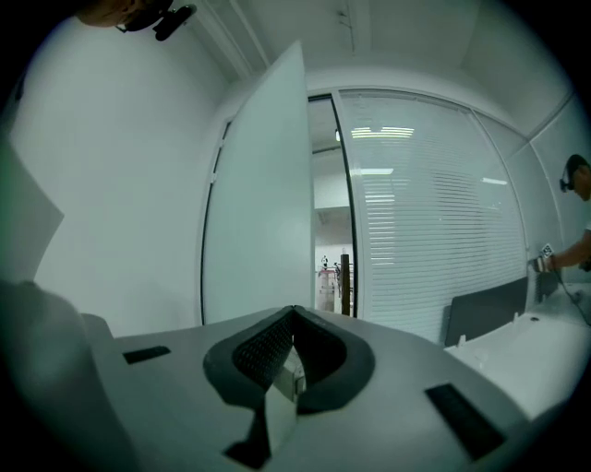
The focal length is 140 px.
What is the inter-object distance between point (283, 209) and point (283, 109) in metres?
0.939

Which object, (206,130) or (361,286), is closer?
(361,286)

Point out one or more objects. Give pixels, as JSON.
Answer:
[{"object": "doorway", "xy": [331, 231]}]

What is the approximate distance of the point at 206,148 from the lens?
109.1 centimetres

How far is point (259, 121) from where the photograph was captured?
993 millimetres

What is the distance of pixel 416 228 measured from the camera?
0.547 metres

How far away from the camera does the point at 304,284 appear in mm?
672

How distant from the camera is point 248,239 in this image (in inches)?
32.41

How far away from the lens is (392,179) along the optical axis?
614 mm

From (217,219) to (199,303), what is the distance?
65.2 cm

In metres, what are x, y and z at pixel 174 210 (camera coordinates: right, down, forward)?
(-0.917, -0.209, 0.871)

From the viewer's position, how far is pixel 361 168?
0.668 meters

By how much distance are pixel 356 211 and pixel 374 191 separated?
0.491 ft

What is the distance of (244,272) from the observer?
801 mm

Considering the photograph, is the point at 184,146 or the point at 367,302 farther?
the point at 184,146

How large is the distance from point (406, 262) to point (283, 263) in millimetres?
606

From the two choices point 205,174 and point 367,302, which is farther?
point 205,174

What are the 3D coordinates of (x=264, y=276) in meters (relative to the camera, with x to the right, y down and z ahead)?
(-0.165, 0.214, 0.753)
